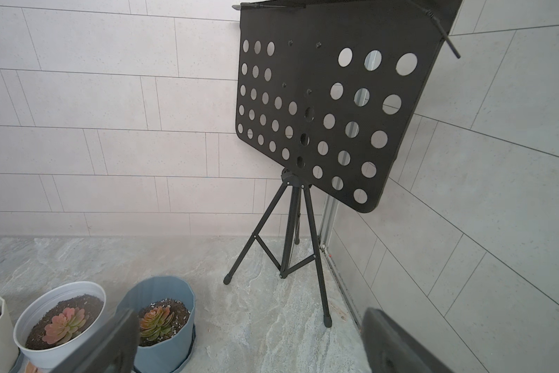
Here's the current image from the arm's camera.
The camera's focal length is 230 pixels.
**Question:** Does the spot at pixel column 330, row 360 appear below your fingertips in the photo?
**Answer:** Yes.

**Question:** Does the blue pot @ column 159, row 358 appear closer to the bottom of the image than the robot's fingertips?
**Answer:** Yes.

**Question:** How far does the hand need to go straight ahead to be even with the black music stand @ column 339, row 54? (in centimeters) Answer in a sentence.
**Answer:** In the pointing direction, the distance still to close between the jaws and the black music stand @ column 339, row 54 is 33.4 centimeters.

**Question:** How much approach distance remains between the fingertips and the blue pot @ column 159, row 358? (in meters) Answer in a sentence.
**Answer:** Along the tool axis, the blue pot @ column 159, row 358 sits beyond the tool tip by 0.169 meters.

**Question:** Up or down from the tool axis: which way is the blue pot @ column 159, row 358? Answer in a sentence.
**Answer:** To aim directly at the blue pot @ column 159, row 358, the end effector must shift, in its own frame, down.

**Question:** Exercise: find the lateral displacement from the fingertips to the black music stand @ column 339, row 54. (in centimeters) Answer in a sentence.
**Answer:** I need to move sideways to line up with the black music stand @ column 339, row 54, and the move is 13.1 centimeters to the right.

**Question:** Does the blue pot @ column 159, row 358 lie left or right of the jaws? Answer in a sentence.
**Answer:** The lateral correction needed for the blue pot @ column 159, row 358 is to the left.

